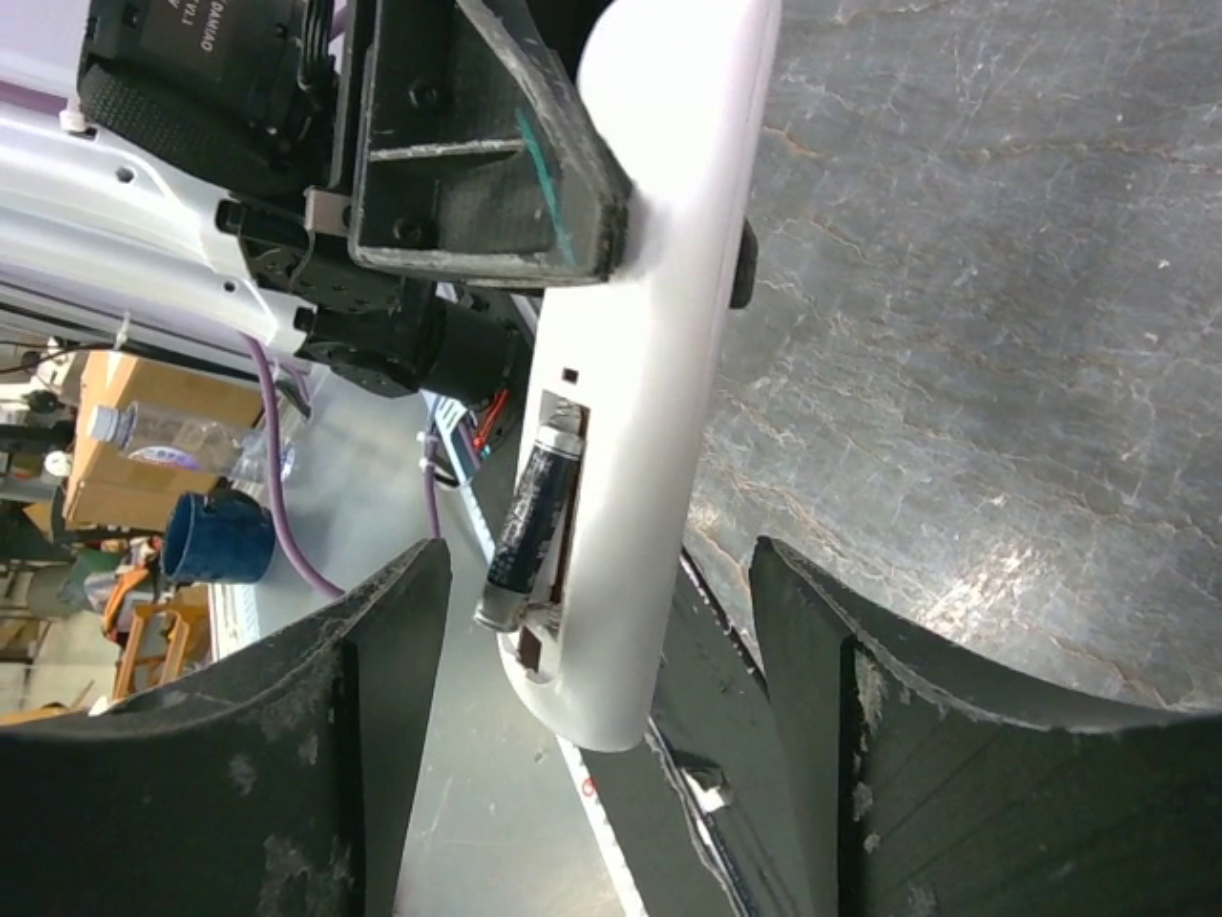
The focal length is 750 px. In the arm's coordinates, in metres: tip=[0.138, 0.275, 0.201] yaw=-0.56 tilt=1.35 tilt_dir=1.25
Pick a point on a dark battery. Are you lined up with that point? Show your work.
Dark battery: at (545, 486)
Spot straight below the gripper: (596, 551)
Gap right in the image ≈ 0.000 m
Gap up in the image ≈ 0.011 m
Image right, in the arm's axes = (cos(yaw), sin(yaw)) = (cos(-0.56), sin(-0.56)) = (0.847, -0.531)
Image up, in the arm's axes = (-sin(yaw), cos(yaw)) = (0.531, 0.847)
Move = gap right × image right + gap up × image up = 0.000 × (0.847, -0.531) + 0.011 × (0.531, 0.847) = (0.006, 0.009) m
Goal = tip + move = (0.138, 0.275) + (0.006, 0.009) = (0.144, 0.284) m
Distance to move = √(0.006² + 0.009²) = 0.011 m
Lined up (within 0.02 m)? 0.011 < 0.02, so yes
